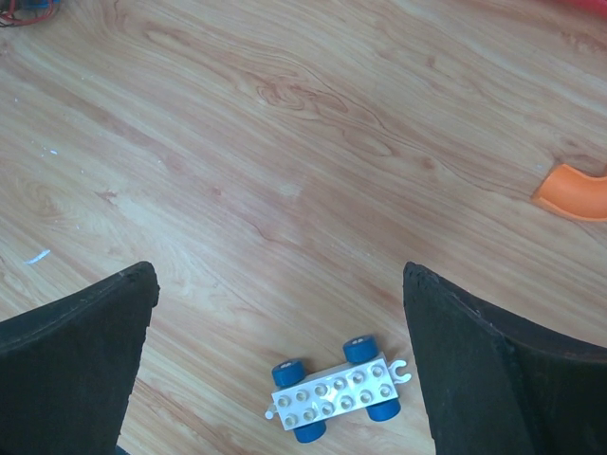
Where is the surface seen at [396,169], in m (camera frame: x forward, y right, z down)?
(0.339, 0.077, -0.048)

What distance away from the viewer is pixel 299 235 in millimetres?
353

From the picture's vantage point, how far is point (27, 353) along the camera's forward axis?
7.7 centimetres

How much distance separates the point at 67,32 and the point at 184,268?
0.261 meters

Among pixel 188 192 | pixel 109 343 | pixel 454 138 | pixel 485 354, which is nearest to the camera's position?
pixel 485 354

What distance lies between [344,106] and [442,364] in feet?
0.903

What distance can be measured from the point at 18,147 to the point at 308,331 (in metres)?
0.343

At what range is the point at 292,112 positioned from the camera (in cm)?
35.3

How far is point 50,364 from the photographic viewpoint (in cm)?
8.4

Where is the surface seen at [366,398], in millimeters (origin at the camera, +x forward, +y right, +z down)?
(316, 49, 132)

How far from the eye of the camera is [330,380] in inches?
12.67

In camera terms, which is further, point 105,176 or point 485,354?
point 105,176

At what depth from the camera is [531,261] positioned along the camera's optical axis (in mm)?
323

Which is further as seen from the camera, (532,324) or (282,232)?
(282,232)

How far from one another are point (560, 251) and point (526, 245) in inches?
0.95

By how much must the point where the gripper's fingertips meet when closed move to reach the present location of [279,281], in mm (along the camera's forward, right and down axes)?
(207, -11, 30)

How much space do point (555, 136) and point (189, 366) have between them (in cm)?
36.4

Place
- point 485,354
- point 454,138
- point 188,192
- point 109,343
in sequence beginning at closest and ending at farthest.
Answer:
1. point 485,354
2. point 109,343
3. point 454,138
4. point 188,192

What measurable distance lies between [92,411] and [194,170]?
28.9cm

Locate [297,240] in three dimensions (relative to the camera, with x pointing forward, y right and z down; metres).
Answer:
(0.354, -0.005, 0.011)

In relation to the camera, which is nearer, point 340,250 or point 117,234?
point 340,250

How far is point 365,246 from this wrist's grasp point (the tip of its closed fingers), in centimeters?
20.4

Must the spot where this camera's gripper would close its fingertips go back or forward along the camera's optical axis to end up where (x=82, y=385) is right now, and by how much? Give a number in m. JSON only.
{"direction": "back", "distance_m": 0.053}

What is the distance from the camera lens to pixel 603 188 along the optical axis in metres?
0.299

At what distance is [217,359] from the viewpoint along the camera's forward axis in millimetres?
366

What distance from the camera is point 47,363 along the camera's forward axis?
0.083 meters

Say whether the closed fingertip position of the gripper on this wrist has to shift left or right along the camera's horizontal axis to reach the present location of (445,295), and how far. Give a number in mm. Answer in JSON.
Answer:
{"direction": "right", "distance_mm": 47}
